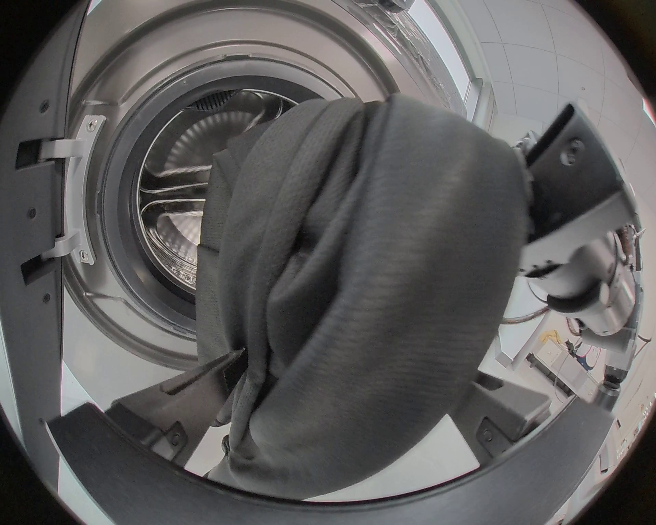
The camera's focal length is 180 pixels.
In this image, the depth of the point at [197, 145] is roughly 28.8 centimetres.
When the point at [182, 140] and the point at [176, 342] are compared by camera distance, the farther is the point at [182, 140].
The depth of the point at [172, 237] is 33.8 centimetres.
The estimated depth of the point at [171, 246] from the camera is 34.0 centimetres.
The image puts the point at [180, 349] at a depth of 17.4 centimetres.
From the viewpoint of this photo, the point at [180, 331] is 16.3 centimetres away.
